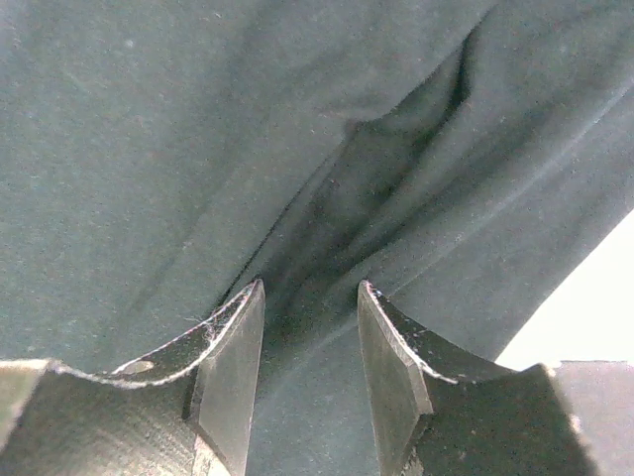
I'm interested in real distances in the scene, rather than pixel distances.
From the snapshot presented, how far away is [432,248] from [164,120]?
118 mm

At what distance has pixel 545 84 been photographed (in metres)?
0.157

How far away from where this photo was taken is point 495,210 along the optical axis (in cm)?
16.2

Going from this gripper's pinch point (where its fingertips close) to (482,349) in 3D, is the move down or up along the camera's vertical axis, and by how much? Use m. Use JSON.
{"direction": "down", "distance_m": 0.031}

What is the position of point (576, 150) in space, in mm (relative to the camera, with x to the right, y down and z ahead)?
(114, -39, 167)

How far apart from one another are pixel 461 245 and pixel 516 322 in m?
0.053

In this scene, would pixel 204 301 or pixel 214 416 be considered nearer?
pixel 214 416

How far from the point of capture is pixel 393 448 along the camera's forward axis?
84 mm

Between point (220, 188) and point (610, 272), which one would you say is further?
point (610, 272)

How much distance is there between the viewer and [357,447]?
18.9 centimetres

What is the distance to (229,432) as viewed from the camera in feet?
0.284

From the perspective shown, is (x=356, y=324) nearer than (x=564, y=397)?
No

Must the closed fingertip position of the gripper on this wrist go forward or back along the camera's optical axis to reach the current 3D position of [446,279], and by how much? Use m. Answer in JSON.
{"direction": "forward", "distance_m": 0.023}

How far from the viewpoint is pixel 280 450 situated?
0.586ft

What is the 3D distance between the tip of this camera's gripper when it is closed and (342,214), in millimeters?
37

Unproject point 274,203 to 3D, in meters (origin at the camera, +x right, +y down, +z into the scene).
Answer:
(-0.016, -0.014, 0.158)

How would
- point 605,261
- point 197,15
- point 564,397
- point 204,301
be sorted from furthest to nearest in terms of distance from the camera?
point 605,261 → point 204,301 → point 197,15 → point 564,397

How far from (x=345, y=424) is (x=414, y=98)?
0.494 ft

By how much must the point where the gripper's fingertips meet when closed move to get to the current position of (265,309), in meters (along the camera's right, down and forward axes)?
(-0.019, 0.010, 0.018)

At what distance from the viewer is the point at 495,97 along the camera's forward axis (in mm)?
156

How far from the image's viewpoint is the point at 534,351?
197mm

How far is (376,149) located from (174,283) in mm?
102

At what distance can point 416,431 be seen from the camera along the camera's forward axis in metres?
0.065

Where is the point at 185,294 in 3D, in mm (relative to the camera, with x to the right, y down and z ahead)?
(-55, 23, 163)

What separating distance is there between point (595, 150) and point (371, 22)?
0.375ft

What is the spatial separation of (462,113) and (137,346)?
16.8 centimetres

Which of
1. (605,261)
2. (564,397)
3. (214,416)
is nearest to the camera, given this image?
(564,397)
